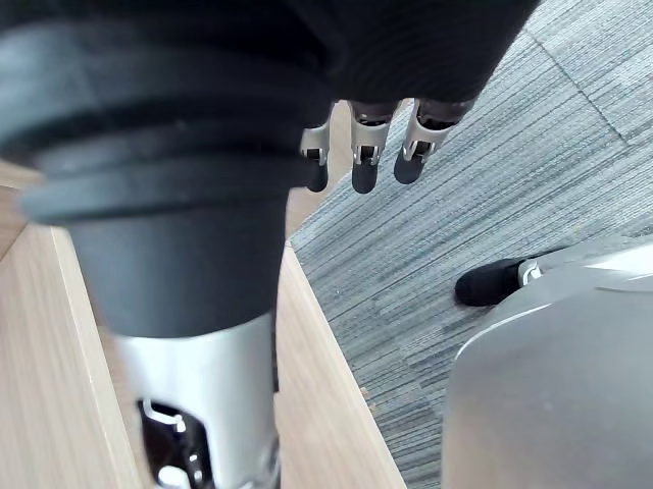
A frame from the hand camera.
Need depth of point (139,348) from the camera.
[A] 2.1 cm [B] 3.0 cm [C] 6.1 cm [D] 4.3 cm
C
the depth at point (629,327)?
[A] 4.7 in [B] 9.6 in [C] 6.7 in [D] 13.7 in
A
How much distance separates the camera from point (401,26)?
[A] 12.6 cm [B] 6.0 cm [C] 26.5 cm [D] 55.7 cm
B
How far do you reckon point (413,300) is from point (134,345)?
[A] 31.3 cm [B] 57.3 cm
B
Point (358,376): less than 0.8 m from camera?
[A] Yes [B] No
A
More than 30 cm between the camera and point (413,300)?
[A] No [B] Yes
B
